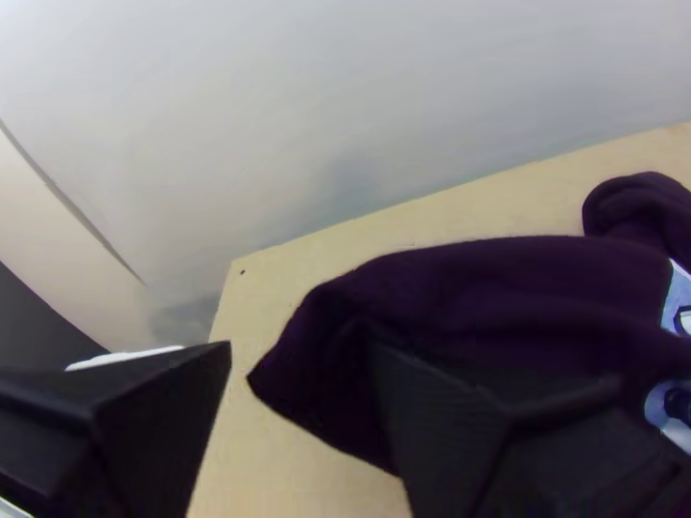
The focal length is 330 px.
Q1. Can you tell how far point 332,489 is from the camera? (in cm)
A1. 17.0cm

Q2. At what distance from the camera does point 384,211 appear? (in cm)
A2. 33.4cm

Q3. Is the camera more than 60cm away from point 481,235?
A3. nope

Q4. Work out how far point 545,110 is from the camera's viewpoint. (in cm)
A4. 36.2cm

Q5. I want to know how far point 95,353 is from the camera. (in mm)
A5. 930mm

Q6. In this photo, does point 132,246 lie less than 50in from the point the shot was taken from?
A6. yep

